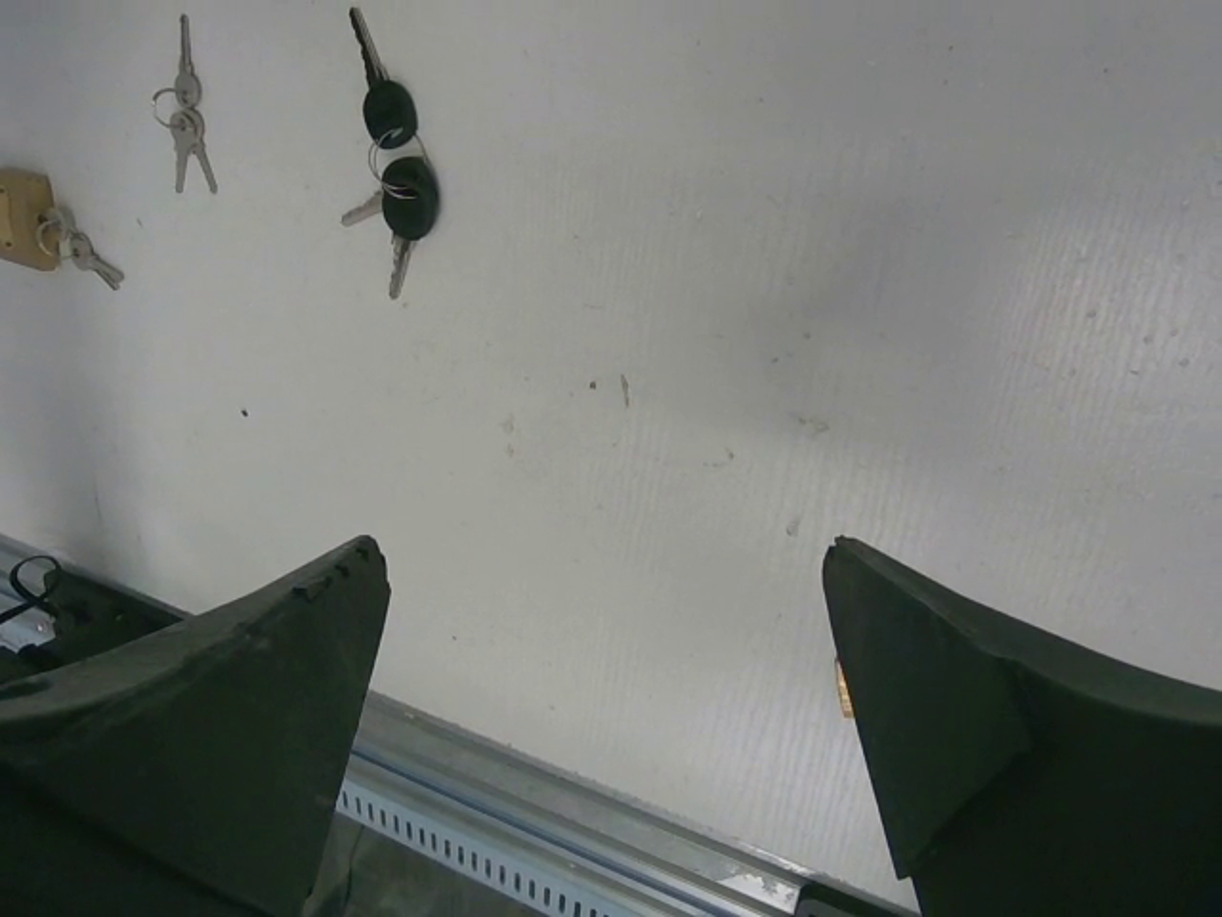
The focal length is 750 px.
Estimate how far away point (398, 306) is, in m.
0.380
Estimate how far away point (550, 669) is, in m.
0.414
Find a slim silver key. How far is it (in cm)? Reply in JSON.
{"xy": [86, 258], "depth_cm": 46.2}
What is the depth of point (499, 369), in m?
0.368
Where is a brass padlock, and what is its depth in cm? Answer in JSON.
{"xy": [27, 243], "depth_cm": 46.1}
